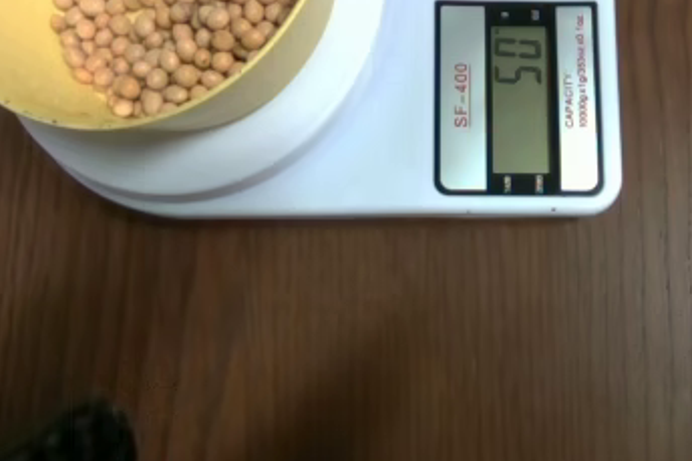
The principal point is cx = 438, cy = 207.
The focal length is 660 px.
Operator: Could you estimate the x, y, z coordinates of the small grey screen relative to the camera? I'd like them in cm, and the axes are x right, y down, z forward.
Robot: (2.7, -3.8, 21.7)
